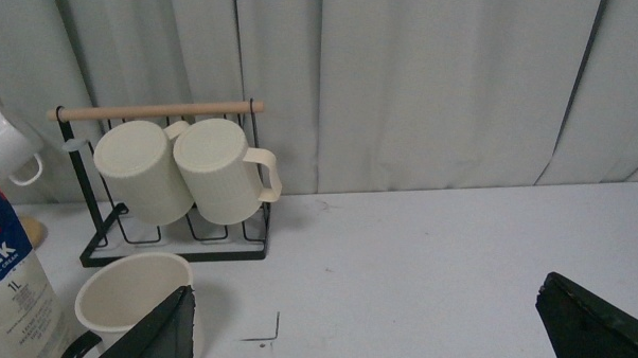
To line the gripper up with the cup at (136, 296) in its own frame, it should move 17.6 cm to the left and 20.9 cm down.
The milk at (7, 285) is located 32.0 cm from the end effector's fingertips.
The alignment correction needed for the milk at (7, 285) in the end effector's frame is 23.8 cm to the left and 14.5 cm down.
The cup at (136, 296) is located 34.7 cm from the end effector's fingertips.
